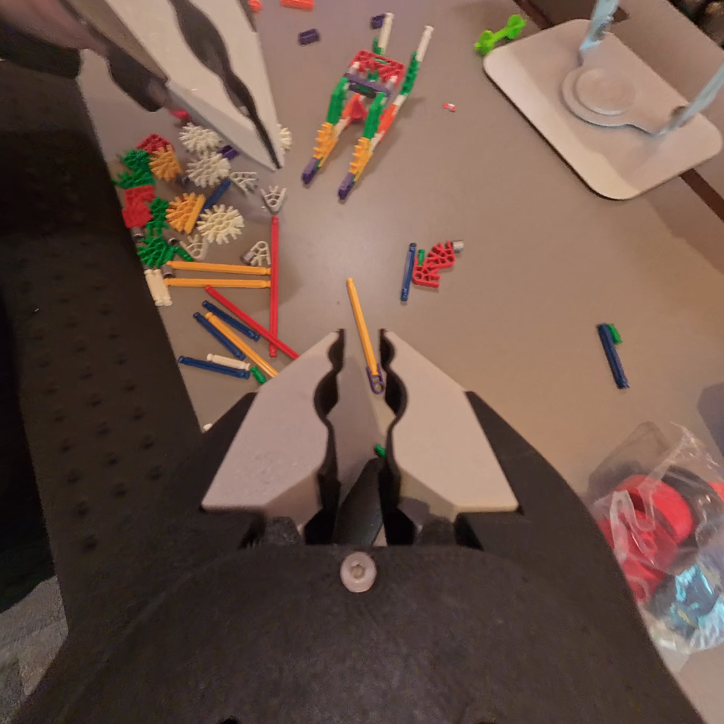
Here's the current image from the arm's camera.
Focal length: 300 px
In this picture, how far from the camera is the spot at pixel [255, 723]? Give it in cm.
3.6 cm
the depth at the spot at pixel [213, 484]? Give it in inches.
2.6 in
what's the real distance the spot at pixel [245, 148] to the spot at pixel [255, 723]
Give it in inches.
9.4 in
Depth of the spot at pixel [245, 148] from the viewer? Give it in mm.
188 mm
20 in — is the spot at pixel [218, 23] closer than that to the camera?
yes
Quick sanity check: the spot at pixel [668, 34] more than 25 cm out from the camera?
yes
